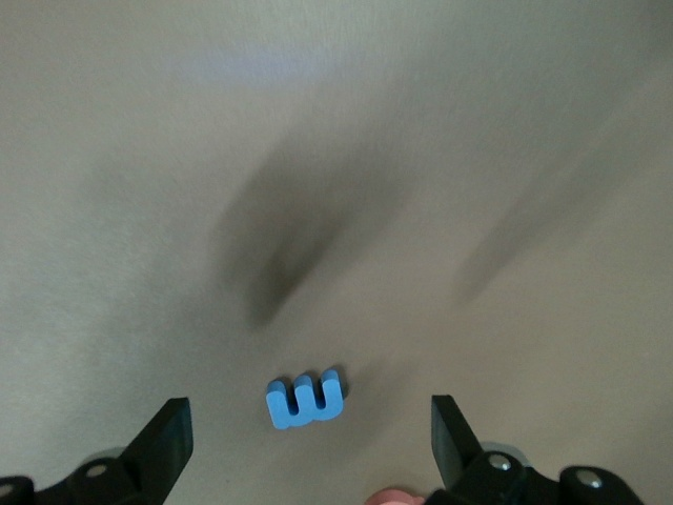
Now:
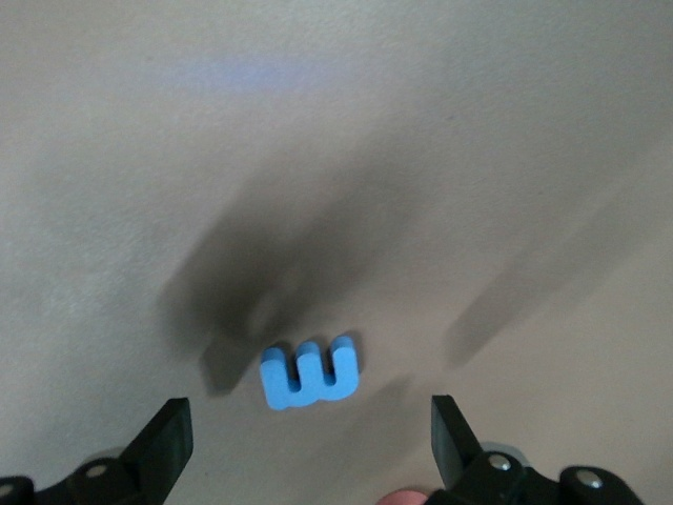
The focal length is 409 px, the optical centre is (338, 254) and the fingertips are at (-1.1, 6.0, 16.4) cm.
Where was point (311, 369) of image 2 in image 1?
[306, 397]
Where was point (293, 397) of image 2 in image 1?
[293, 418]
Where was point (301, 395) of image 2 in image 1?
[299, 417]
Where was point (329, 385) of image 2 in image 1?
[321, 408]
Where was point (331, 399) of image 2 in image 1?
[323, 419]
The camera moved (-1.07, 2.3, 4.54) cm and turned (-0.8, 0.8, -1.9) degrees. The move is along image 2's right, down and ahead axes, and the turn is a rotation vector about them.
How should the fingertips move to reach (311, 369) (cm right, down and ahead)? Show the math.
Match in image 1: (306, 397)
Lens distortion: small
With the camera's turn undone = (306, 397) rotated by (0.8, -0.8, 1.9) degrees = (296, 390)
Disparity in y = 390 − 369 = 21 px
Pixels from centre = 390 − 254 = 136 px
Depth = (focal length × move down − pixels from centre × move ahead) ÷ disparity = (409 × 2.3 − 136 × 4.54) ÷ 21 = (940.7 − 617.44) ÷ 21 = 323.26 ÷ 21 = 15.4 cm
Right of the camera = (x − centre x) × depth ÷ focal length = (311 − 338) × 15.4 ÷ 409 = -1.0 cm
Down from the camera = (y − centre y) × depth ÷ focal length = (369 − 254) × 15.4 ÷ 409 = 4.3 cm
From the fingertips = (right, down, depth) − fingertips = (-1.0, 4.3, 15.4) − (-1.1, 6.0, 16.4) = (0.1, -1.7, -1.0) cm
Between the fingers? maybe
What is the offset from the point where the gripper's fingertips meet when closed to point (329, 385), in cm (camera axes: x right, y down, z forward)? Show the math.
Match in image 1: (321, 408)
Lens distortion: small
With the camera's turn undone = (321, 408) rotated by (0.8, -0.8, 1.9) degrees = (310, 401)
Disparity in x = 310 − 329 = -19 px
Pixels from centre = 310 − 338 = -28 px
Depth = (focal length × move right − pixels from centre × move ahead) ÷ disparity = (409 × (-1.07) − (-28) × 4.54) ÷ (-19) = (-437.63 − (-127.12)) ÷ (-19) = -310.51 ÷ (-19) = 16.3 cm
Right of the camera = (x − centre x) × depth ÷ focal length = (329 − 338) × 16.3 ÷ 409 = -0.4 cm
Down from the camera = (y − centre y) × depth ÷ focal length = (385 − 254) × 16.3 ÷ 409 = 5.2 cm
From the fingertips = (right, down, depth) − fingertips = (-0.4, 5.2, 16.3) − (-1.1, 6.0, 16.4) = (0.7, -0.8, -0.1) cm
Between the fingers? yes
